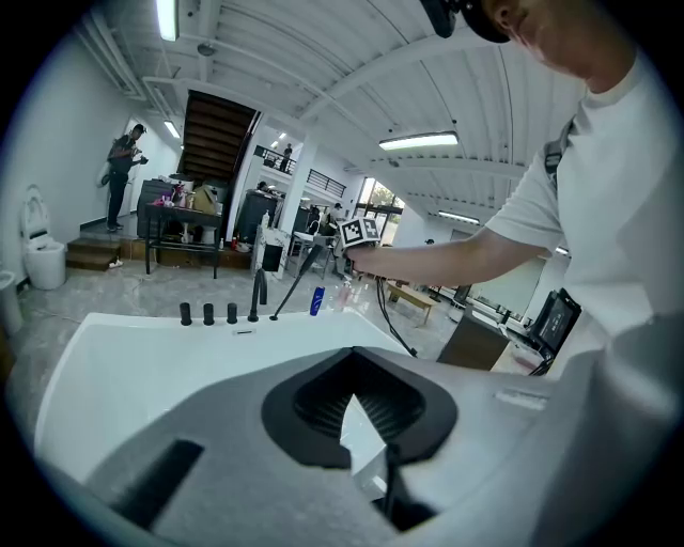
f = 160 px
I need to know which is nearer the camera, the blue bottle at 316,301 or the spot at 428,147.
blue bottle at 316,301
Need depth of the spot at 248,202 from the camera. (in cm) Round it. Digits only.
243
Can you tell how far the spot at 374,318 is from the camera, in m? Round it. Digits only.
2.52
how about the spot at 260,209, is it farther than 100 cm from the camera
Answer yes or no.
yes
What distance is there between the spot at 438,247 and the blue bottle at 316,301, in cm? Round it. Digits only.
73
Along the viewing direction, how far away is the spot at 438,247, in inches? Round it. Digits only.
13
